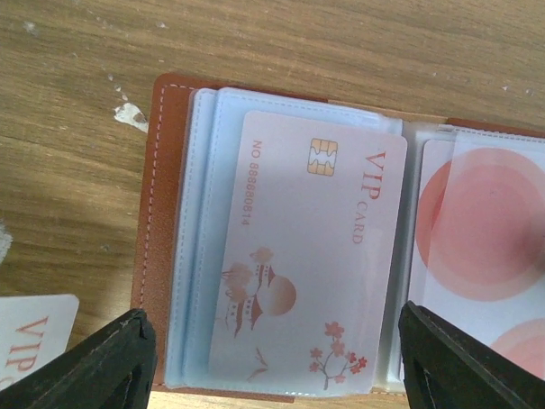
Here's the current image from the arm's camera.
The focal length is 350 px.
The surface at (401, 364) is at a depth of 11.4 cm.
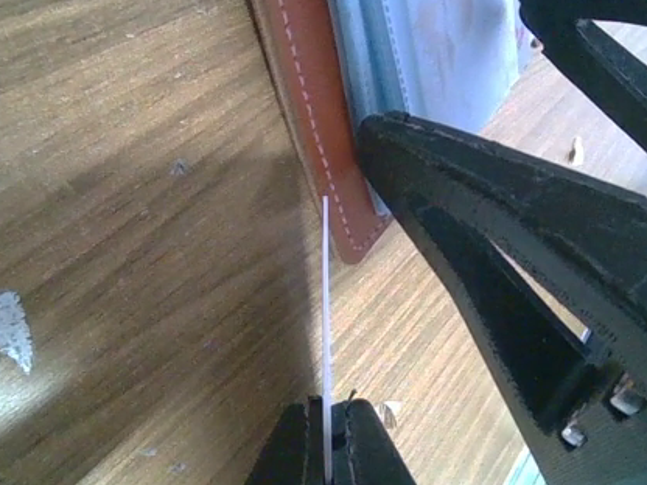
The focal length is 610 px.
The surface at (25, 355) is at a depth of 8.0 cm.
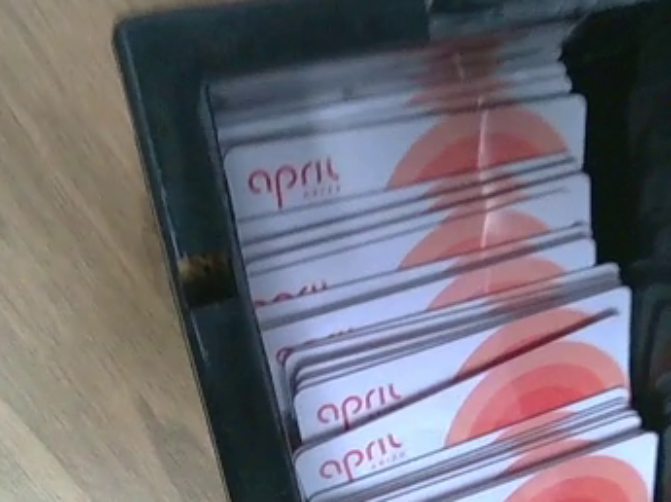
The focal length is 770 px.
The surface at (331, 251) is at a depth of 16.1 cm.
